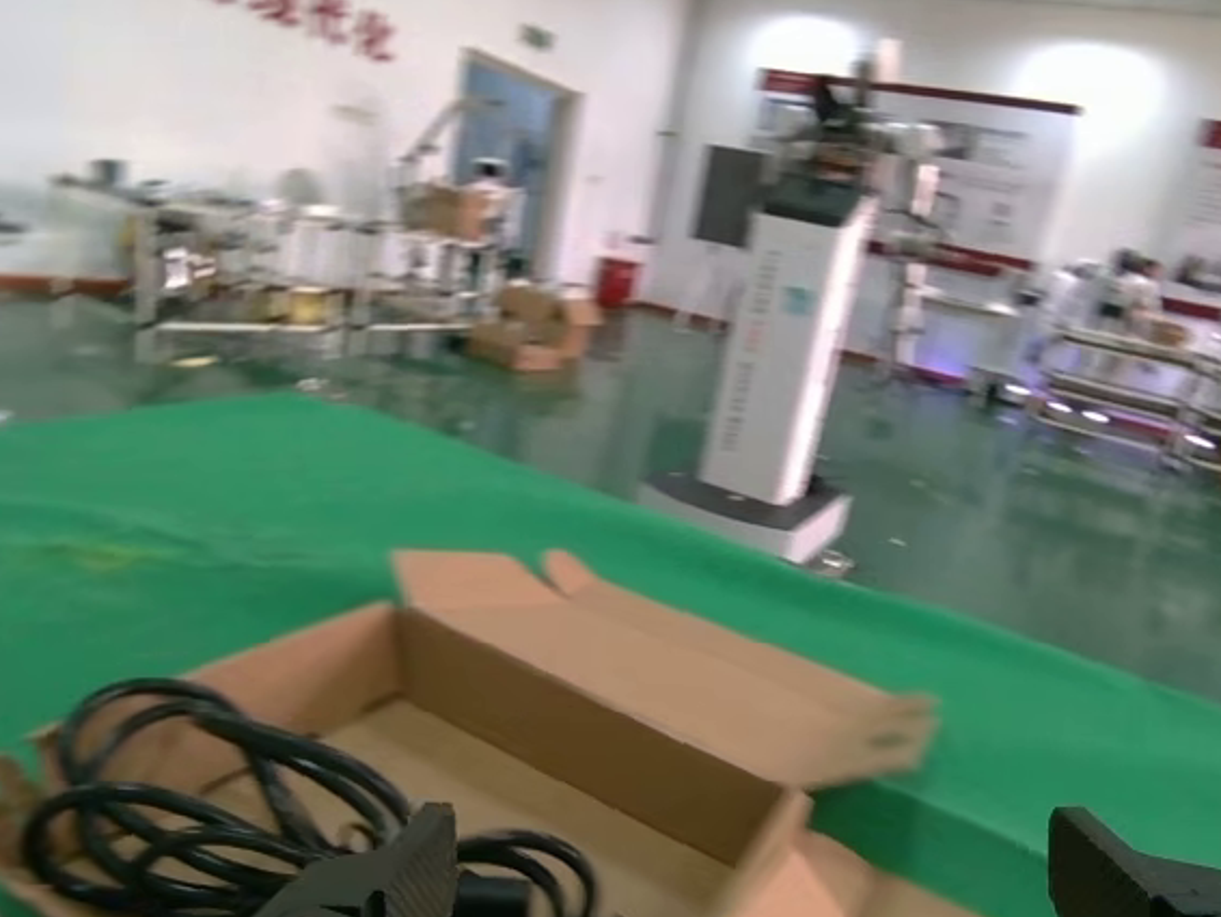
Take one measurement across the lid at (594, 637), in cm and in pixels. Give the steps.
Physical size ≈ 31.1 cm
Endpoints: (395, 557), (909, 763)
Apparent size = √((909 - 395)² + (763 - 557)²) = 554 px
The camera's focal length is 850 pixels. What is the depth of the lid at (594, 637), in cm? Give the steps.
Depth = focal length · physical size / apparent size = 850 · 31.1 / 554 = 47.7 cm
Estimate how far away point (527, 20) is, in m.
5.80
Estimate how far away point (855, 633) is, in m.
0.66
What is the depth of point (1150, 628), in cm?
297.8
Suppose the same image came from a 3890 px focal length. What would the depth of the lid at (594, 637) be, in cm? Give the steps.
Depth = focal length · physical size / apparent size = 3890 · 31.1 / 554 = 218.4 cm
